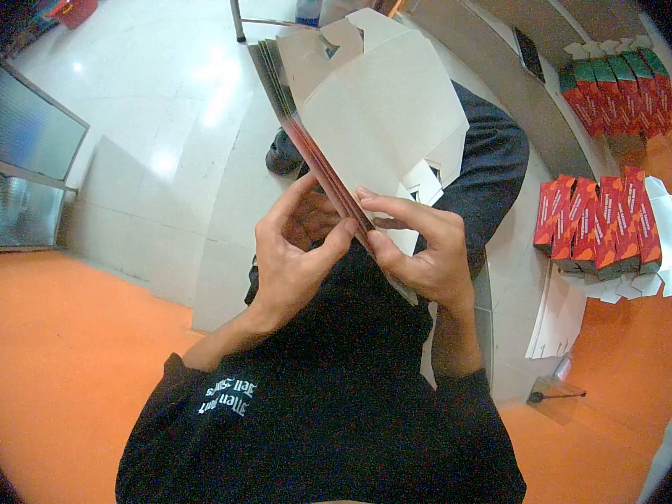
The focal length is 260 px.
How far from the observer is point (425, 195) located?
37.1 centimetres

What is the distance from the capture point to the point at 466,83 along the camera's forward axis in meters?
0.475

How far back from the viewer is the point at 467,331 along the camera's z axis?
0.250m

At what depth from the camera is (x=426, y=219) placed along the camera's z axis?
187 mm

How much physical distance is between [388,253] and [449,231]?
0.051 meters

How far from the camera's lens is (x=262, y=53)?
115mm

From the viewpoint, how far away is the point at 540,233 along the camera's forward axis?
484 mm

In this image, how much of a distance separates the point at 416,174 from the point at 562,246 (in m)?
0.408

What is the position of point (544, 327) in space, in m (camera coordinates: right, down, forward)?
(0.604, 0.216, 0.536)

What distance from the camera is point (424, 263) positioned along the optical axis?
0.662 ft

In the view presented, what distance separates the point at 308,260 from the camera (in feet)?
0.623

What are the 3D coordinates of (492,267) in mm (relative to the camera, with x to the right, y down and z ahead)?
(342, 33, 487)

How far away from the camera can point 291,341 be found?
0.778ft

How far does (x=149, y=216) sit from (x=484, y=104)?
3.925ft

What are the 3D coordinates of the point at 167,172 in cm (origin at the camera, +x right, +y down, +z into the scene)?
(-70.4, -33.8, 87.1)
